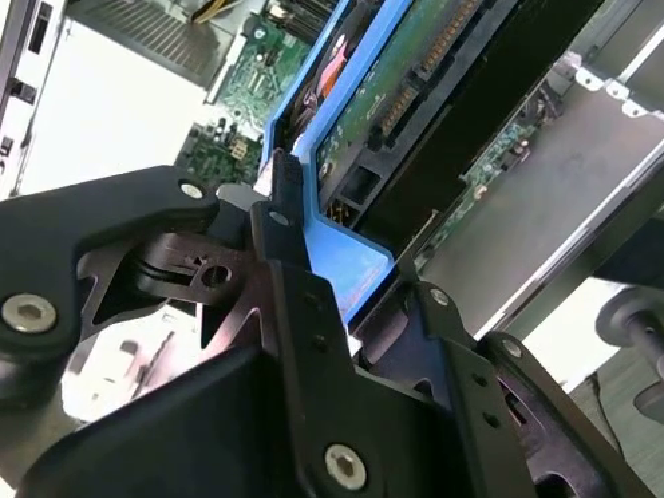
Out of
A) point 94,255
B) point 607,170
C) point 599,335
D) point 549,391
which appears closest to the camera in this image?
point 94,255

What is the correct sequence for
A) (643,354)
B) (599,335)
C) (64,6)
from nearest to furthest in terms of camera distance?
(64,6) → (643,354) → (599,335)

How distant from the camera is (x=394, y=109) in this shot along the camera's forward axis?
12.8 cm

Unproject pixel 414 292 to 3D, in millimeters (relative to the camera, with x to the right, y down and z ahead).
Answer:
(19, 10, 129)

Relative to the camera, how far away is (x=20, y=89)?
26.7cm

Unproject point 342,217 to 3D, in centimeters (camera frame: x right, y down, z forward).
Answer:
(0.2, -0.8, 13.9)

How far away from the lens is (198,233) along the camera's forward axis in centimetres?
10.5

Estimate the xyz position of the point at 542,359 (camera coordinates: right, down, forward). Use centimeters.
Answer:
(24.1, 12.7, 62.6)

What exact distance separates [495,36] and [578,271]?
264 mm

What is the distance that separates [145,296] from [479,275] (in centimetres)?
36.9

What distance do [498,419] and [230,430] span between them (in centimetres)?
4.6

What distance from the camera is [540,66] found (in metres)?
0.12

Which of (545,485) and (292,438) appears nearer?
(292,438)

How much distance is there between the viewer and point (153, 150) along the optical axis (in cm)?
30.0

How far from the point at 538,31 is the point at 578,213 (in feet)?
0.89

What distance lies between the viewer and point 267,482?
0.07 meters

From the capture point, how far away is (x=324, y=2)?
386mm

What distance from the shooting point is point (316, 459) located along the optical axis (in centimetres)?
6.3

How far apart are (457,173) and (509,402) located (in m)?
0.05

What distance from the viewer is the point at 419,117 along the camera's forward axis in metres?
0.13

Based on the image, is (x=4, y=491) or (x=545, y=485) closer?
(x=4, y=491)

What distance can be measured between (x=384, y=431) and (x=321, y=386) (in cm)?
1.4

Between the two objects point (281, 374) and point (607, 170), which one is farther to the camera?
point (607, 170)
